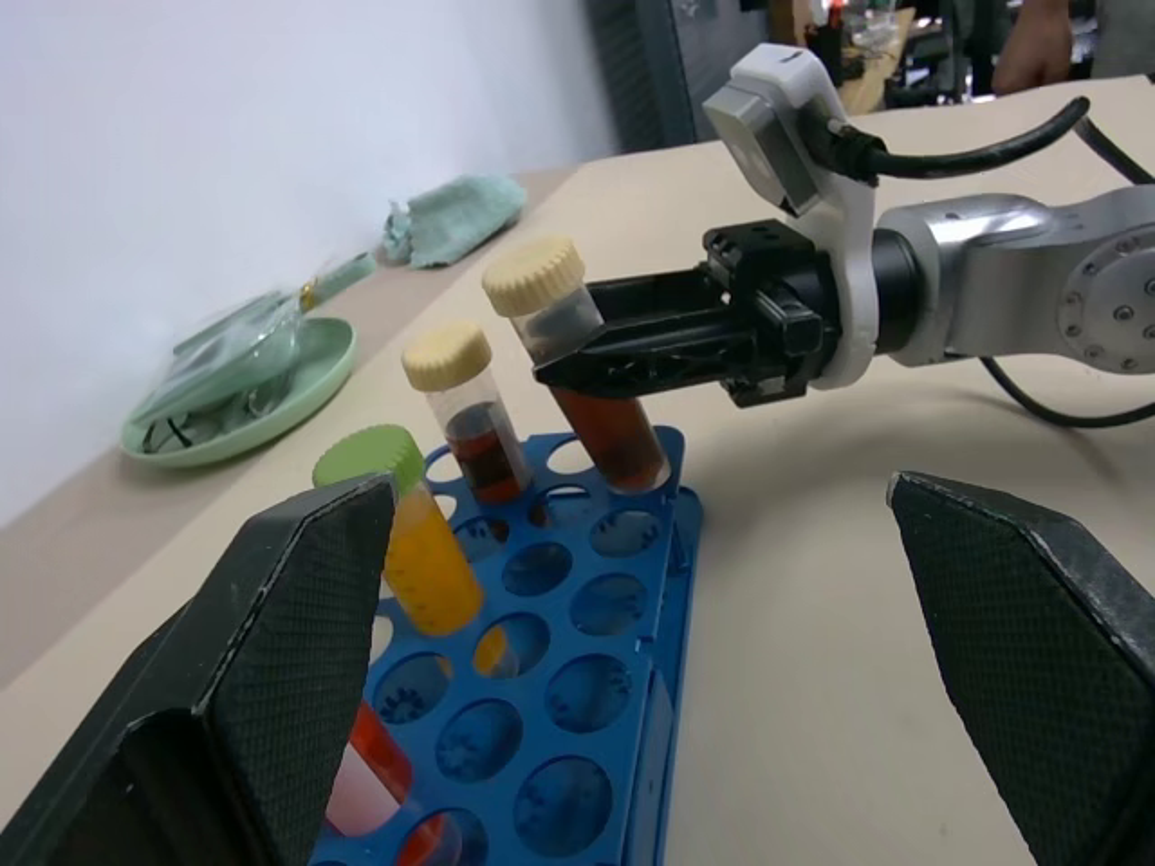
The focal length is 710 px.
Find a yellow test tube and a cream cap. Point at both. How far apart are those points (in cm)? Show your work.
Yellow test tube: at (426, 572), depth ≈ 23.7 cm
Cream cap: at (535, 275), depth ≈ 22.2 cm
Difference across the image ≈ 10.3 cm
Depth difference = 23.7 - 22.2 = 1.5 cm
Straight-line distance = sqrt(difference across the image^2 + depth difference^2) = sqrt(10.3^2 + 1.5^2) = 10.4 cm
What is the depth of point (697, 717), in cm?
24.4
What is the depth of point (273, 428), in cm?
51.5
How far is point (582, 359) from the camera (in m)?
0.233
